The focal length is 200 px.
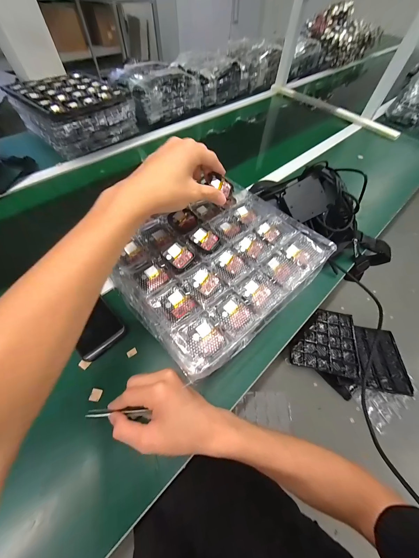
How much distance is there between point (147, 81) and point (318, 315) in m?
1.272

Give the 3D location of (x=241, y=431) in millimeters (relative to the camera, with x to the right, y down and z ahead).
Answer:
(41, 200, 266)

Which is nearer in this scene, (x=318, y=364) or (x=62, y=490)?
(x=62, y=490)

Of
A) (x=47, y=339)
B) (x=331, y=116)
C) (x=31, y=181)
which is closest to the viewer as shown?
(x=47, y=339)

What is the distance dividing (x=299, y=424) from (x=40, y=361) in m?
1.056

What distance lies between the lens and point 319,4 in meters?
1.128

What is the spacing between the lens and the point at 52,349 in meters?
0.159

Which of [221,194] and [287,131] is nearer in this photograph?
[221,194]

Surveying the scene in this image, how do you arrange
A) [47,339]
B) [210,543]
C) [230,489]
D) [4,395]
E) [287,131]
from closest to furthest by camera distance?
[4,395] < [47,339] < [210,543] < [230,489] < [287,131]

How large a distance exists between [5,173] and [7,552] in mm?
794

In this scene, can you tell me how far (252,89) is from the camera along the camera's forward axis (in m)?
0.970

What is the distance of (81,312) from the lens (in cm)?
18.7

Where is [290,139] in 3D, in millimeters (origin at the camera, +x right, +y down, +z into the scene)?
(451, -775, 1128)

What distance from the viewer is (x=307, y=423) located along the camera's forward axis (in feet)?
2.884

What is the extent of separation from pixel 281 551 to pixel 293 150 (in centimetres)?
148.1

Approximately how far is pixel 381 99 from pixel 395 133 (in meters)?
0.150

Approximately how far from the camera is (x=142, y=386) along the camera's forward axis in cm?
24.9

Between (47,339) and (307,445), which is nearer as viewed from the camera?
(47,339)

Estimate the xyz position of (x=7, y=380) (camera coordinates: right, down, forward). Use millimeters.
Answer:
(-132, 67, 132)

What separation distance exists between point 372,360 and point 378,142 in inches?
37.61

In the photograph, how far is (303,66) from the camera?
110.3 centimetres

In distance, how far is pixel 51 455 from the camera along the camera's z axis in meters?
0.350

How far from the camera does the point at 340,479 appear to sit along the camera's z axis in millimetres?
277
